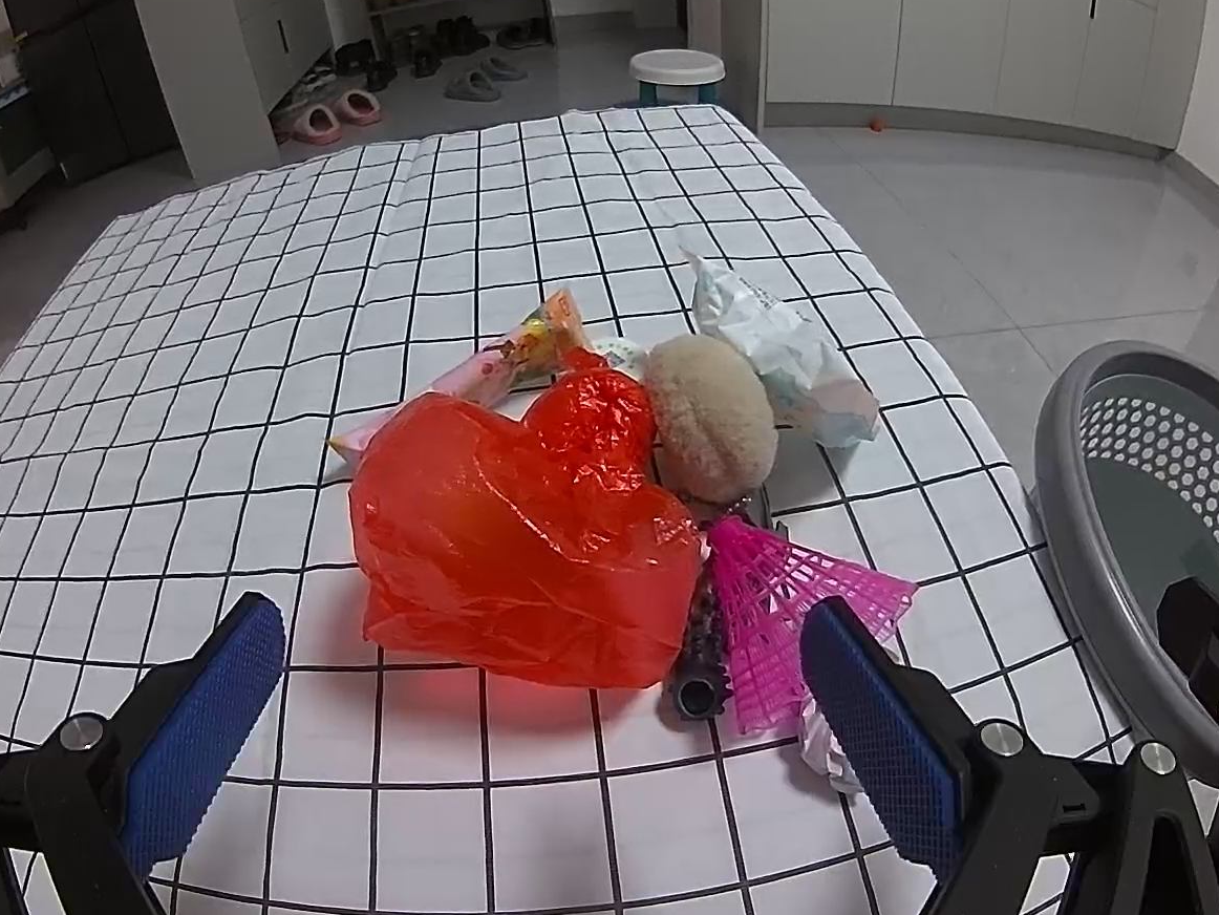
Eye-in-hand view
Q: Reading the picture as a north-up map, is the beige plush toy further north than the pink plastic shuttlecock?
A: yes
Q: Would a line sliding down from the top of the photo reach the pink plastic shuttlecock before the beige plush toy?
A: no
